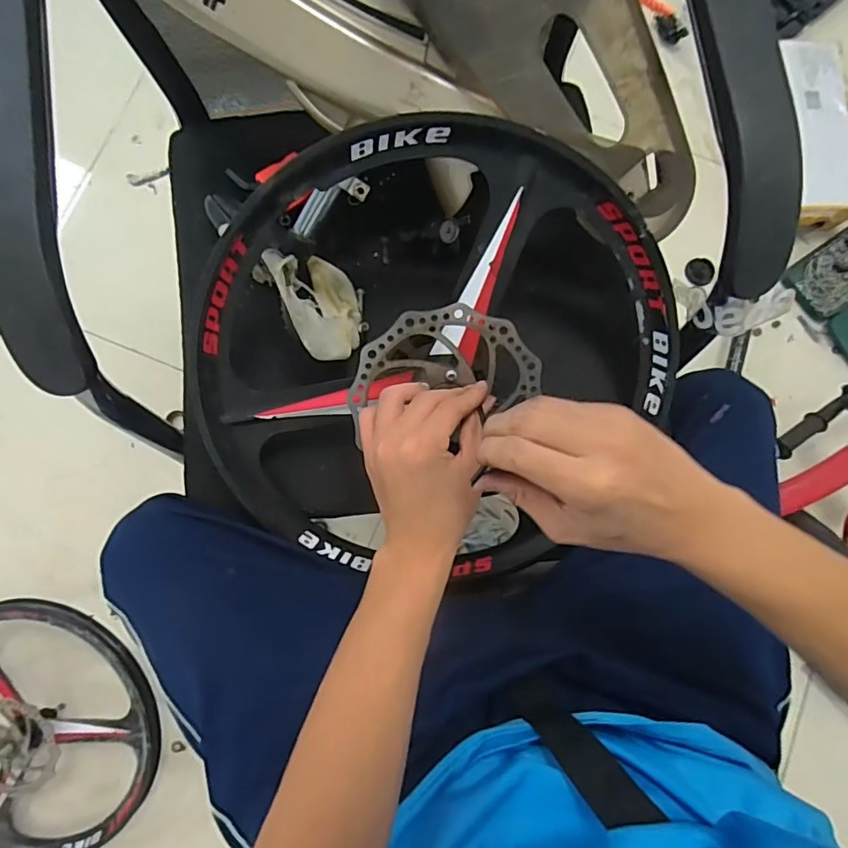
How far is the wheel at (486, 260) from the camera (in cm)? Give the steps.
Edge pixels: (197, 430), (636, 206)
True size ≈ 40.9 cm
Size in pixels = √((636 − 197)² + (430 − 206)²) = 493 px
Focal length ≈ 520 px
Distance = focal length × true size ÷ size in pixels = 520 × 40.9 ÷ 493 = 43.1 cm
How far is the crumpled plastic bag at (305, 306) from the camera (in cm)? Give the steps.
Edge pixels: (275, 249), (338, 360)
True size ≈ 12.1 cm
Size in pixels = √((338 − 275)² + (360 − 249)²) = 128 px
Distance = focal length × true size ÷ size in pixels = 520 × 12.1 ÷ 128 = 49.2 cm
